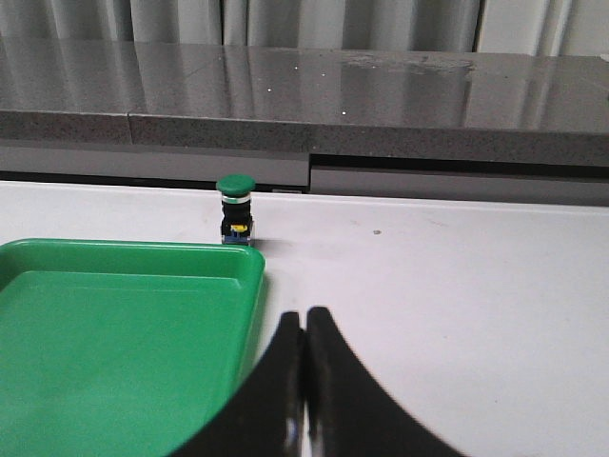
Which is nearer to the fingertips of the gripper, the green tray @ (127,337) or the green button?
green tray
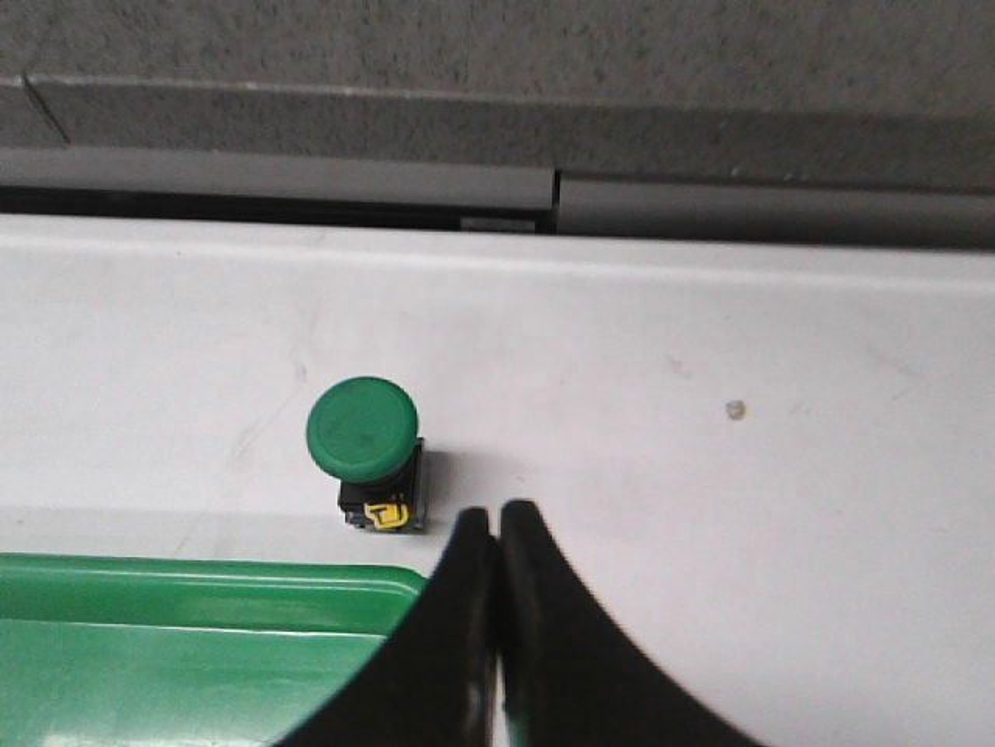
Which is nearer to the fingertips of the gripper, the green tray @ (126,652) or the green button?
green button
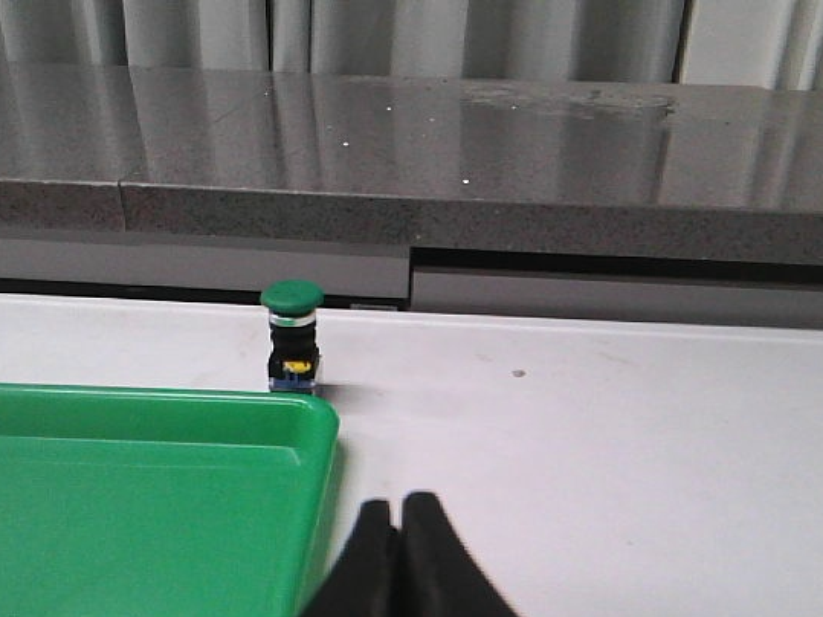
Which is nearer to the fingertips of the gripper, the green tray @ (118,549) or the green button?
green tray
